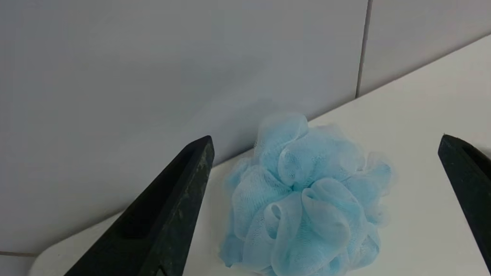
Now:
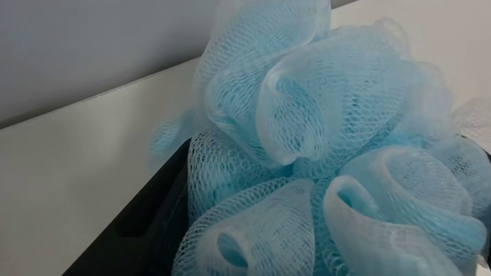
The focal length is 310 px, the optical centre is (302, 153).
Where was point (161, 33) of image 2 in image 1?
[245, 138]
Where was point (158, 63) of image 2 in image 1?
[243, 152]
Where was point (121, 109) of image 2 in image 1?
[226, 176]
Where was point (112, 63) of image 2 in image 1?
[223, 154]
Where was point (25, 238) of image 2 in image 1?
hidden
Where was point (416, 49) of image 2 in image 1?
[384, 128]
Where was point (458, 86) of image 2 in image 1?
[412, 147]
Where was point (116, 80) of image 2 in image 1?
[223, 161]
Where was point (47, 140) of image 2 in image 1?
hidden
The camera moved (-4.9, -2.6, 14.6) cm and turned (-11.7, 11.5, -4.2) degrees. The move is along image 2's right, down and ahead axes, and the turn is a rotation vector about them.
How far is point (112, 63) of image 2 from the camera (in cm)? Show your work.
In image 1: (223, 154)
Lens distortion: small
Corrected for the turn = (223, 154) rotated by (11.7, -11.5, 4.2) degrees = (152, 78)
Parallax in x = 152 − 112 = 40 px
Pixels from centre = 152 − 302 = -150 px
Depth = (focal length × move right − pixels from centre × move ahead) / parallax = (310 × (-4.9) − (-150) × 14.6) / 40 = (-1519 − (-2190)) / 40 = 671 / 40 = 16.8 cm
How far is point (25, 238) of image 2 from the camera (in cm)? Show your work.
In image 1: hidden, so can't triangulate
Depth ≈ 15.7 cm
